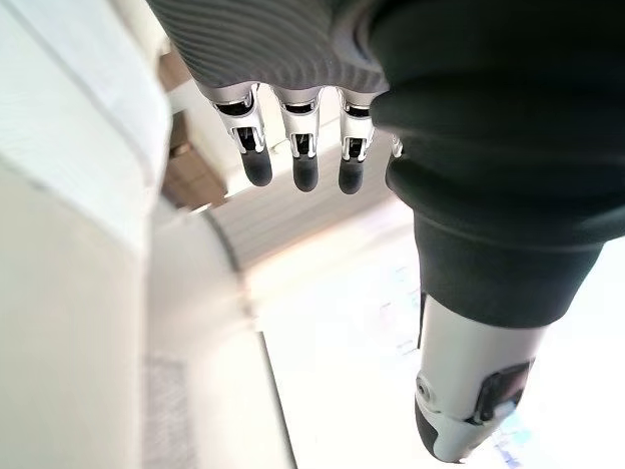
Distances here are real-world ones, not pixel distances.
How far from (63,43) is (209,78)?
0.81m

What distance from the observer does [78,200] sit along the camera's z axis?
50.4 centimetres

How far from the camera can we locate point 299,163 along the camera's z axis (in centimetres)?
19.1

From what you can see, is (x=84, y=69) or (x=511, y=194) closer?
(x=511, y=194)

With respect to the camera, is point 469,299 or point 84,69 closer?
point 469,299

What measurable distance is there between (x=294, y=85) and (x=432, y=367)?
0.09 m

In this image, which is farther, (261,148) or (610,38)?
(261,148)

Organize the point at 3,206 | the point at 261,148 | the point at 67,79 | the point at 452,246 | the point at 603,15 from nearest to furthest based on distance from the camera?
the point at 603,15, the point at 452,246, the point at 261,148, the point at 3,206, the point at 67,79

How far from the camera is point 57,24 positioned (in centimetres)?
67.0

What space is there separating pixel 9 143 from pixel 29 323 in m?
0.24

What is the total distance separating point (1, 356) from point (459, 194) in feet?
1.39

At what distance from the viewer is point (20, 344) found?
32.3 cm

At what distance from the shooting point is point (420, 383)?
0.09 m

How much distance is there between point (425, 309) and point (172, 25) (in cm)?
9.2

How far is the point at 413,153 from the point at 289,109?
0.11 meters

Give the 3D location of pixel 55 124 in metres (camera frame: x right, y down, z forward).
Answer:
(-0.415, -0.177, 0.530)

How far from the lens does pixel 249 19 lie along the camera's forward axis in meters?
0.07

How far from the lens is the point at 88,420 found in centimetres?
36.9

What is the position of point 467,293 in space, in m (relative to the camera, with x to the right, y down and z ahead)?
(0.033, 0.013, 0.065)

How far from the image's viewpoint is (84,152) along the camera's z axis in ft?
1.88

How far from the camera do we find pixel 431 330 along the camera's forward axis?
3.02 inches

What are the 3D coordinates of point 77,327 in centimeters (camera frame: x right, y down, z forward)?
(-29.9, 11.9, 40.3)

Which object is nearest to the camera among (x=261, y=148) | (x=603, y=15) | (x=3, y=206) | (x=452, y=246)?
(x=603, y=15)
